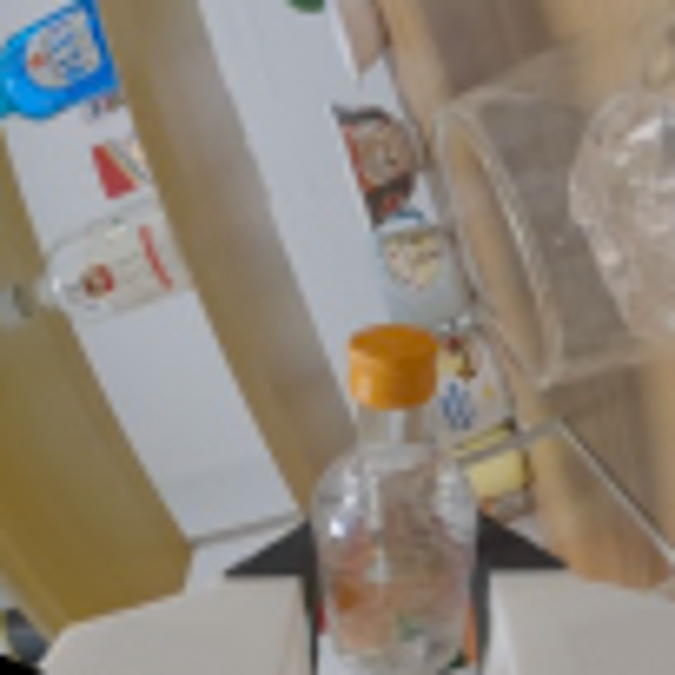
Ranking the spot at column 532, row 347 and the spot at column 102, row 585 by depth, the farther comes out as the spot at column 102, row 585.
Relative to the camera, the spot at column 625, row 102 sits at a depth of 3 inches.
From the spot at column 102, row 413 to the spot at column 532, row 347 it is 14 inches.
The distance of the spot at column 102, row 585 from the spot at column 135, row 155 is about 74 inches.
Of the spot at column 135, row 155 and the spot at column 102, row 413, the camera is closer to the spot at column 102, row 413.
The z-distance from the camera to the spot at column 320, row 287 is 82 inches.
